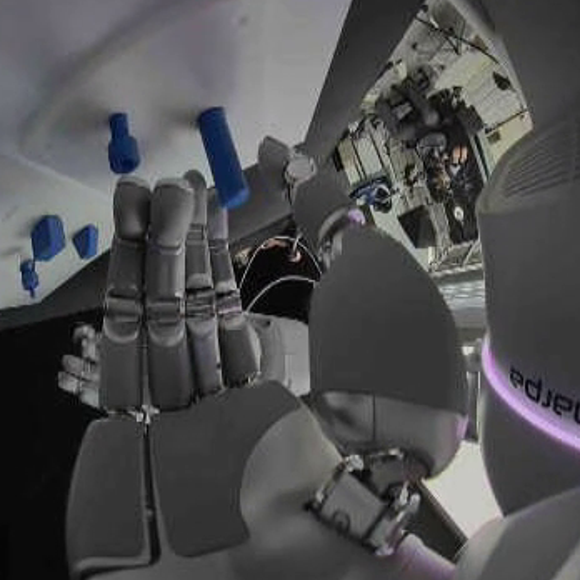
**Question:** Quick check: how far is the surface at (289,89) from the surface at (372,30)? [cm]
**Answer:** 6.3 cm

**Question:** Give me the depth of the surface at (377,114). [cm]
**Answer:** 178.1 cm

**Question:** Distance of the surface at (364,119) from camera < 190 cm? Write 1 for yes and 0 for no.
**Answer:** 1

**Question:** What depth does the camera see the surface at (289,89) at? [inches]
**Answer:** 4.6 in

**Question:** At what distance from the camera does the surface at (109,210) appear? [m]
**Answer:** 0.125 m

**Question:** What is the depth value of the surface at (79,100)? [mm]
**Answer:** 46 mm

